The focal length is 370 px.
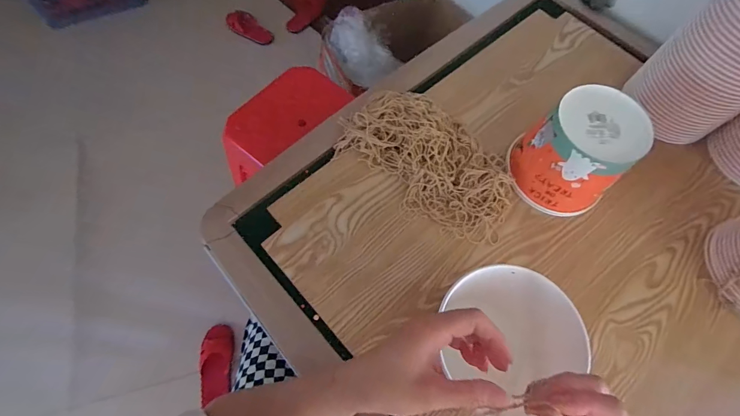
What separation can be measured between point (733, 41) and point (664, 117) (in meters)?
0.14

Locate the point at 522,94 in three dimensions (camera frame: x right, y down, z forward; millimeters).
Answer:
(283, -212, 689)

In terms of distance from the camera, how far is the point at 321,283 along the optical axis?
544 mm

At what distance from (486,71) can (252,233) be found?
0.53 metres

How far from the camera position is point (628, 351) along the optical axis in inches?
20.68

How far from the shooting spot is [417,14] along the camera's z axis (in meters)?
1.07

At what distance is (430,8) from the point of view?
3.553ft

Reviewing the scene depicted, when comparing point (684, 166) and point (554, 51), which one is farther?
point (554, 51)

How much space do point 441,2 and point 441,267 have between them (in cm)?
87.2

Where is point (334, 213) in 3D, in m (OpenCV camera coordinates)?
(-0.055, 0.009, 0.584)

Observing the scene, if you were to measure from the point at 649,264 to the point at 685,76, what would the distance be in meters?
0.31

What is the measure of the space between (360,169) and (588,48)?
55.2cm

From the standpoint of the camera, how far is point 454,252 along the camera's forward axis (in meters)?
0.57

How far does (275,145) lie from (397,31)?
496mm

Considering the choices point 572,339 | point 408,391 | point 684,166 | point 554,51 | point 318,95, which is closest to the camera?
point 408,391

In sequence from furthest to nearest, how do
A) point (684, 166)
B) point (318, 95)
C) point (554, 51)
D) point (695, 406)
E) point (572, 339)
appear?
point (318, 95) → point (554, 51) → point (684, 166) → point (695, 406) → point (572, 339)

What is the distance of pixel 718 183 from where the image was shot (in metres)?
0.64

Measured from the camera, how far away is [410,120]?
0.59m

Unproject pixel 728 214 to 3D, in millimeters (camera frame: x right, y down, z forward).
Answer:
(584, 11, 605)

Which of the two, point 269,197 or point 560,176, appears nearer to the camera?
point 560,176

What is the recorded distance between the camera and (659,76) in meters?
0.64

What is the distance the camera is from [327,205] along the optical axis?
1.929 feet

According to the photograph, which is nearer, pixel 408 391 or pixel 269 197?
pixel 408 391
